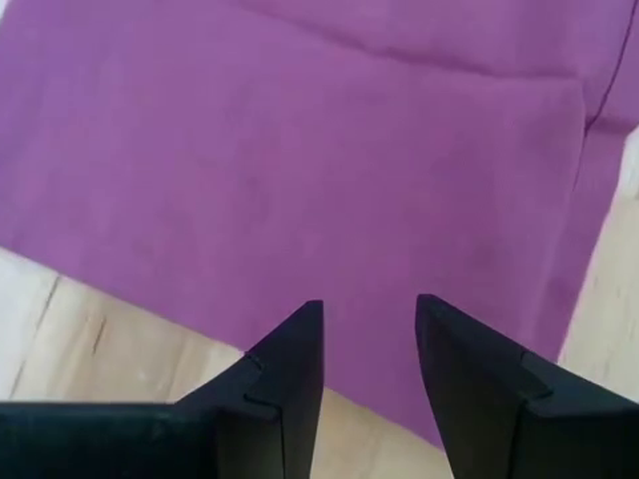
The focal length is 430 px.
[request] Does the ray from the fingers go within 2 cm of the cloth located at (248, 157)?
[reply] No
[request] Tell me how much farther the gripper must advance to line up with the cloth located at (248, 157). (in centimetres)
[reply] I'd say 5.6 cm.
